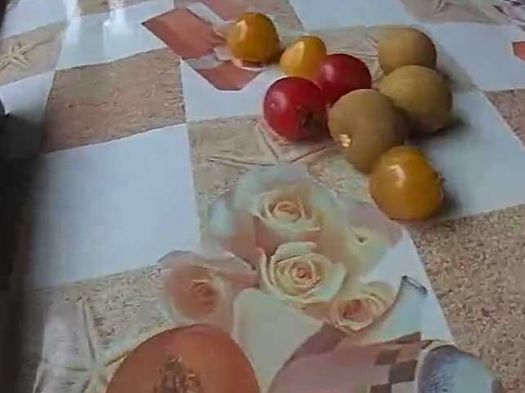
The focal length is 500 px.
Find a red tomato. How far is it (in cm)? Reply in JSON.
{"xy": [295, 103], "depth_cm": 16.6}
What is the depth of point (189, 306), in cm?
14.0
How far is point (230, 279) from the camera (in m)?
0.145
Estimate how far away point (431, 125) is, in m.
0.170
